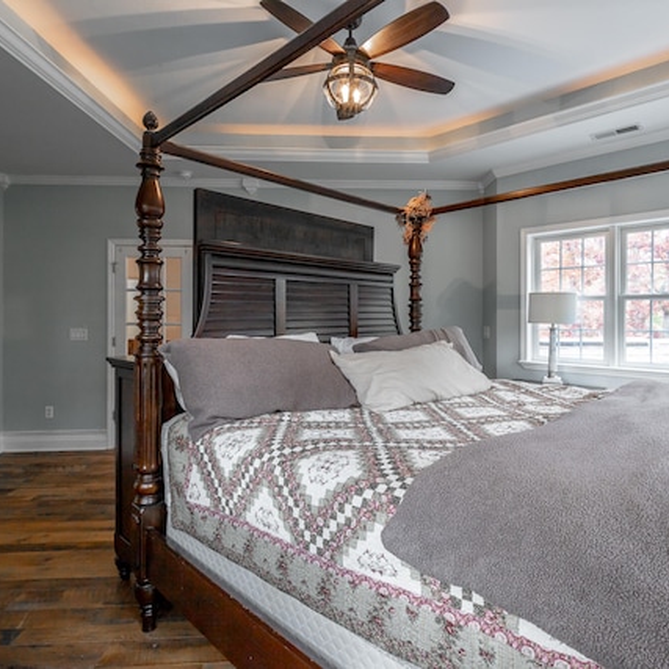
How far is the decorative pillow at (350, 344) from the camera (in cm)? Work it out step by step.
Endpoints: (330, 338), (378, 338)
Actual size ≈ 26.9 cm
Size in pixels = 378 - 330 = 48 px
Focal length ≈ 470 px
Distance from the camera = focal length × actual size / size in pixels = 470 × 26.9 / 48 = 263.4 cm
